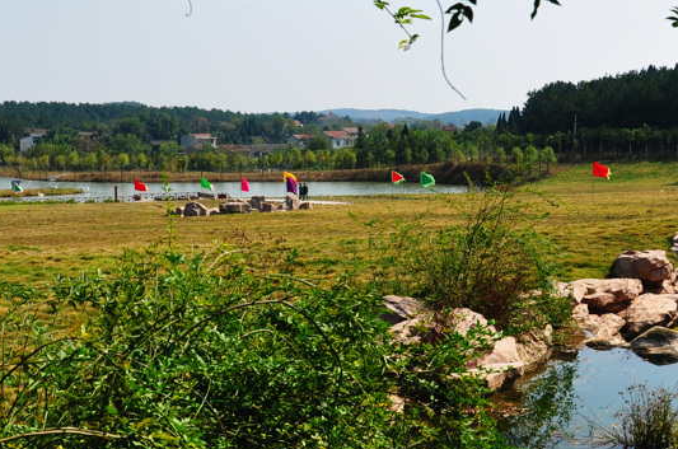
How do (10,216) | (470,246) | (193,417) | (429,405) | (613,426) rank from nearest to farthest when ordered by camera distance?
(193,417) < (429,405) < (613,426) < (470,246) < (10,216)

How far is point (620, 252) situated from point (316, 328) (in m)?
15.3

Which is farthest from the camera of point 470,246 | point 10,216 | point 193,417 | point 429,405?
point 10,216

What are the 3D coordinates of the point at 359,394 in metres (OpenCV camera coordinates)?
(0.09, 0.79, 3.97)

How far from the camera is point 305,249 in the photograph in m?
14.9

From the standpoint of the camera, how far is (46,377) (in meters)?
3.20

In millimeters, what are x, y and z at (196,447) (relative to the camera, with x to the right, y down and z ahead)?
(-470, 729, 2801)

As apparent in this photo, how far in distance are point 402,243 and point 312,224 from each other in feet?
48.1

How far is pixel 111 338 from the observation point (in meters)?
3.84

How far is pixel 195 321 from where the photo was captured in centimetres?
384

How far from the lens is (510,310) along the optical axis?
11.3m

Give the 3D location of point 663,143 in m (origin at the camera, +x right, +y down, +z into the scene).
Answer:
(29.72, -7.52, 77.90)

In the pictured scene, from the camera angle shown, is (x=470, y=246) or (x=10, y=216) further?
(x=10, y=216)

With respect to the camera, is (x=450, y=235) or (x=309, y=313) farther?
(x=450, y=235)

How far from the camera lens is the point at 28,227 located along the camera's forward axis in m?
28.9

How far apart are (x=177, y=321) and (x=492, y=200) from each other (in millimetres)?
8337

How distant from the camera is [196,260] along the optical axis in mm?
4662

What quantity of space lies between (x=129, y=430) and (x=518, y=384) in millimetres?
7776

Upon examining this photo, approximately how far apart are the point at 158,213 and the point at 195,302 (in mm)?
30379

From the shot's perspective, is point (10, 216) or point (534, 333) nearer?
point (534, 333)

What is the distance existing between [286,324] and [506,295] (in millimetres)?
7664

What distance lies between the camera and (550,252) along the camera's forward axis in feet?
39.8

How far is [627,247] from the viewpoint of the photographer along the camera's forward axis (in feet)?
60.3
